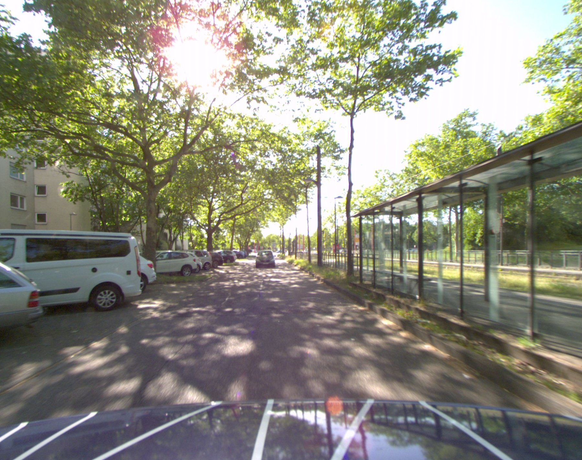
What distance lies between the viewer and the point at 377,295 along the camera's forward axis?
855 cm

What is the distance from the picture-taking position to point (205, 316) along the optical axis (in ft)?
24.4

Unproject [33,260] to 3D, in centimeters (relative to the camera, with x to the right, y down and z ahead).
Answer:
(-582, 69, 621)

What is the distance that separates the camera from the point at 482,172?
478 centimetres

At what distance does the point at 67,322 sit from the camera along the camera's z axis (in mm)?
6467

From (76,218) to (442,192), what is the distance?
33.5 m

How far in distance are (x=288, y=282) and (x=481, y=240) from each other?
5213cm

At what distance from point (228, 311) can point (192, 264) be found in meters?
9.82

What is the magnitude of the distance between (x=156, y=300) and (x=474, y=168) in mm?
24680

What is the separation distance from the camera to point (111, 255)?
7.98m

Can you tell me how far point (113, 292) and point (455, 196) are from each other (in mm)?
8476

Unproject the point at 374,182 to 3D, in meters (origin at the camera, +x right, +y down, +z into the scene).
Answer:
(10.01, -5.75, 37.75)

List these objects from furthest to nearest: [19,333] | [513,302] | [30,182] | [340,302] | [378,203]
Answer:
1. [378,203]
2. [30,182]
3. [340,302]
4. [513,302]
5. [19,333]

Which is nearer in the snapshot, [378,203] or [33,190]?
[33,190]

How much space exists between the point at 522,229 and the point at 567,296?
5152 centimetres

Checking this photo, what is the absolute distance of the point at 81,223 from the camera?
28.7 m

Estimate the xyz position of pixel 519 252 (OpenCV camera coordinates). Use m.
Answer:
(35.56, 3.73, 49.01)

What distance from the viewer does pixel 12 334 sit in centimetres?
429

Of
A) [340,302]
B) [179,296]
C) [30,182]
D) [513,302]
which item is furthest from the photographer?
[30,182]

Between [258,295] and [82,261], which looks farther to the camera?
[258,295]

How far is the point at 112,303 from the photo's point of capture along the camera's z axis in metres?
7.22

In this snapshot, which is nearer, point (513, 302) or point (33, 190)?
point (513, 302)

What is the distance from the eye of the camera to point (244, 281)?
50.8ft
